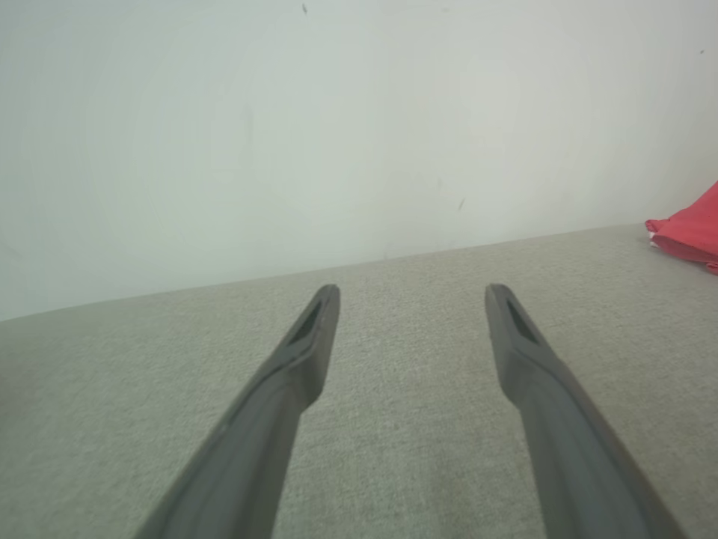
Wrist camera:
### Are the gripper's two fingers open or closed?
The two fingers are open, with a gap between them.

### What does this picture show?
Two dark gripper fingers reach over a grey, fabric-like surface in front of a pale wall, with part of a red cloth-like item at the right edge.

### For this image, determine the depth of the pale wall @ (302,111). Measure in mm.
462 mm

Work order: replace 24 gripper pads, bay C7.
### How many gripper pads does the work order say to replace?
24 gripper pads

